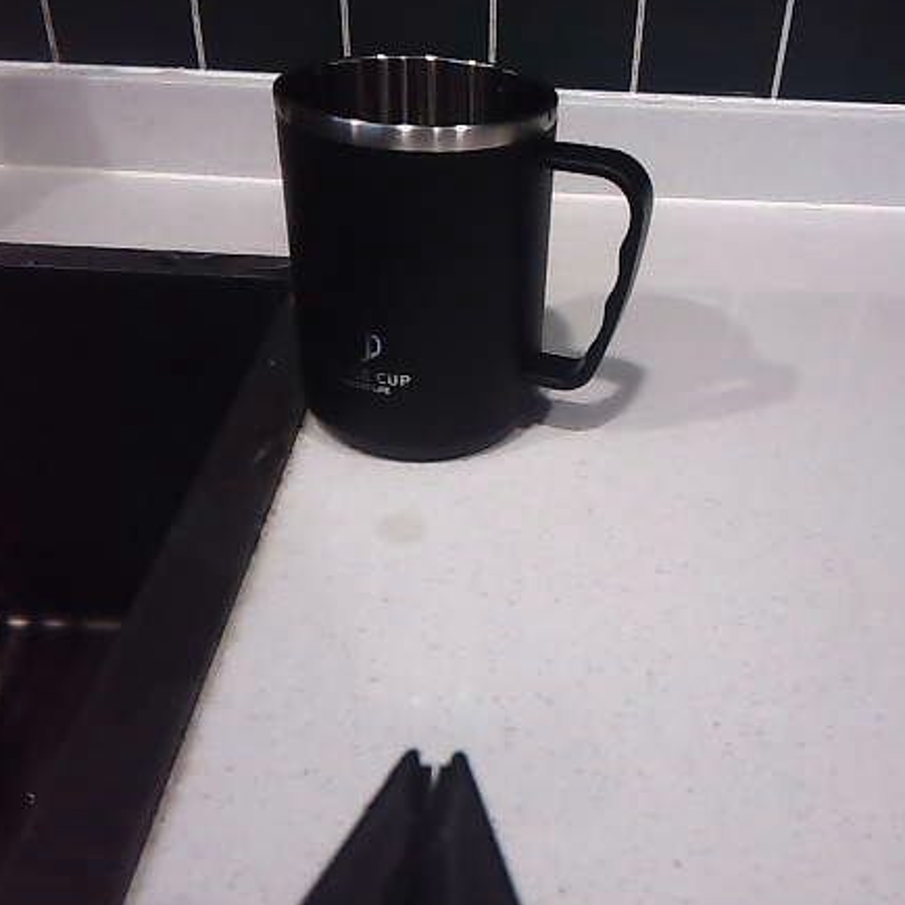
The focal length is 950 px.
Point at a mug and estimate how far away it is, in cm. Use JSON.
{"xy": [422, 163], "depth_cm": 26.1}
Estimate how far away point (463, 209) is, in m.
0.271
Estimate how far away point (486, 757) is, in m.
0.219
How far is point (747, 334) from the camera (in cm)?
40.7
